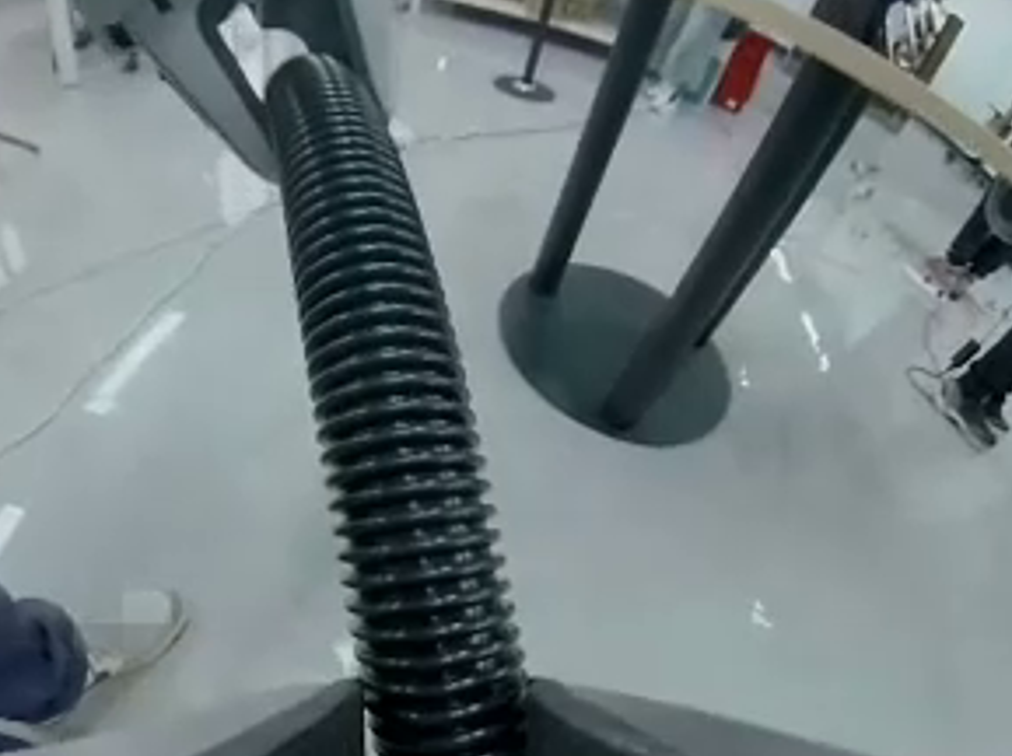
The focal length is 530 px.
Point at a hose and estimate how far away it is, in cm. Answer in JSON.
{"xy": [421, 575], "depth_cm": 11.3}
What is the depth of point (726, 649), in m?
0.786
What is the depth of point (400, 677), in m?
0.111
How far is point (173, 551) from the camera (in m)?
0.722
